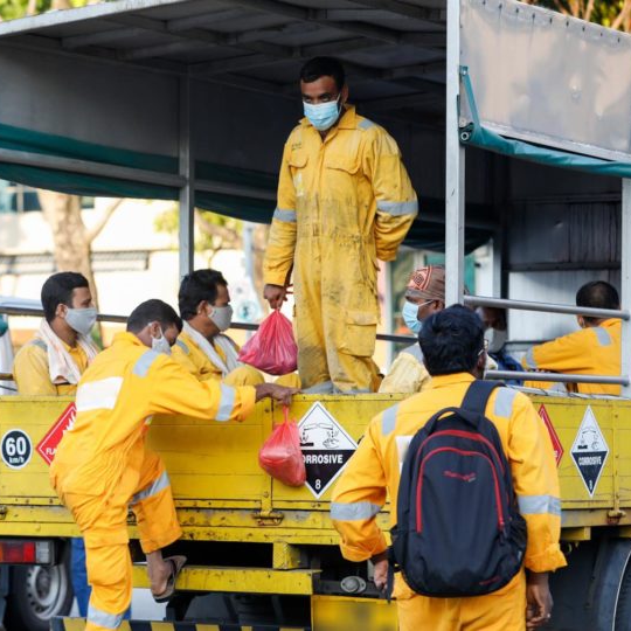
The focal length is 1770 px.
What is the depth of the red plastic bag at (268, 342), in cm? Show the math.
Edge pixels: (275, 309), (275, 376)
Real size ~ 30.3 cm
Size in pixels = 376 - 309 = 67 px
Depth = focal length * real size / size in pixels = 1770 * 30.3 / 67 = 800.5 cm
